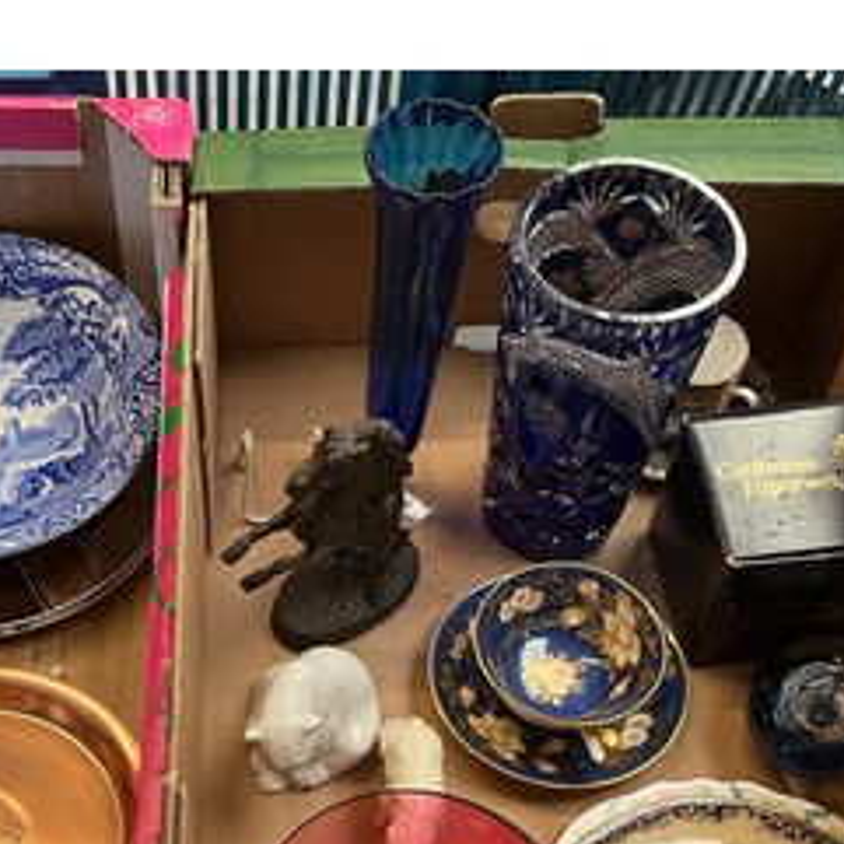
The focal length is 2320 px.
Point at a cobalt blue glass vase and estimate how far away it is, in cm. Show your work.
Position in the image: (600, 344)
Opposite edges: (527, 555), (660, 166)
Size in the image = √((660 − 527)² + (555 − 166)²) = 411 px
Physical size ≈ 20.5 cm
Distance from the camera = focal length × physical size / size in the image = 2320 × 20.5 / 411 = 115.7 cm
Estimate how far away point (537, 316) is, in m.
1.122
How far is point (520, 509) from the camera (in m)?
1.235
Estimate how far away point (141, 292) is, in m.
1.296
